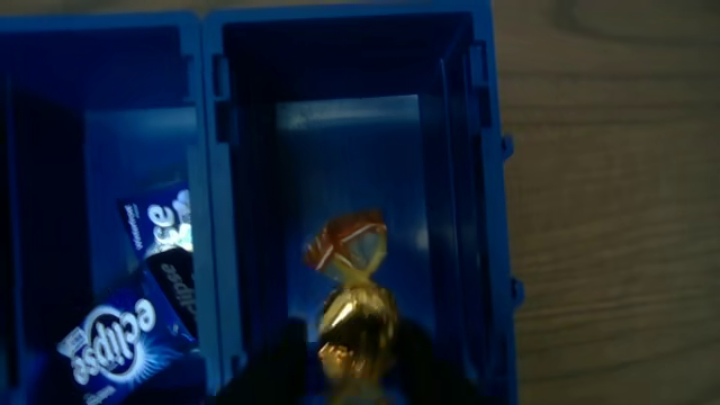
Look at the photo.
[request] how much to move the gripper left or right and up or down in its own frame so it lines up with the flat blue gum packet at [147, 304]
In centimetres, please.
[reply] Move 8.5 cm to the left and 3.0 cm down.
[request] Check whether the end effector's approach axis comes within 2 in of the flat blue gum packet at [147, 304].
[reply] no
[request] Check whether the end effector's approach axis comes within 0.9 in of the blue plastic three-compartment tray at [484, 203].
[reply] no
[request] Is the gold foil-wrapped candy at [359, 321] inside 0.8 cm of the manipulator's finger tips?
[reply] no
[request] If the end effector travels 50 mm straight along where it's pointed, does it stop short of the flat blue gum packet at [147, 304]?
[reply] no
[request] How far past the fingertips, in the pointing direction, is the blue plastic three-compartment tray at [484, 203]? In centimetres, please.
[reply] Estimated 4.0 cm.
